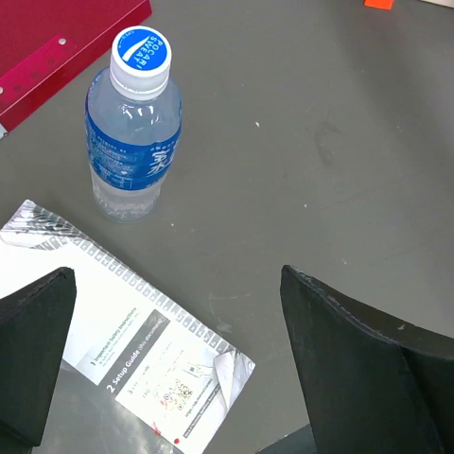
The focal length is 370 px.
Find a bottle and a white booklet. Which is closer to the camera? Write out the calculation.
Bottle: at (132, 103), depth ≈ 19.4 cm
White booklet: at (147, 354), depth ≈ 32.6 cm
Depths: 19.4 < 32.6
Closer to the camera: bottle
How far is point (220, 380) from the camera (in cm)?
31.9
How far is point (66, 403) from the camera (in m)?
0.310
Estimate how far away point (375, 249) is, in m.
0.398
